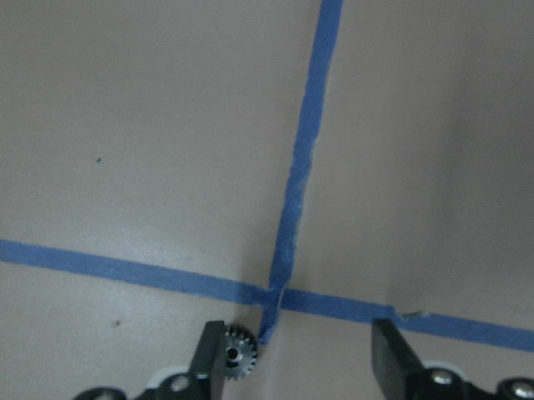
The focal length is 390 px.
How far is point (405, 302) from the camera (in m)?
0.180
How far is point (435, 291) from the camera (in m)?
0.180
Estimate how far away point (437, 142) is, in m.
0.179
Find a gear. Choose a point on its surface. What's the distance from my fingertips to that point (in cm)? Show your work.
Where the fingertips would meet: at (297, 339), depth ~ 16.0 cm
Gear: at (242, 346), depth ~ 17.6 cm
Forward = object depth - fingertip depth = 17.6 - 16.0 = 1.6 cm
Right of the fingertips ~ -2.4 cm
Down from the fingertips ~ 0.9 cm
Distance = sqrt(forward**2 + right**2 + down**2) = sqrt(1.6**2 + (-2.4)**2 + 0.9**2) = 3.0 cm
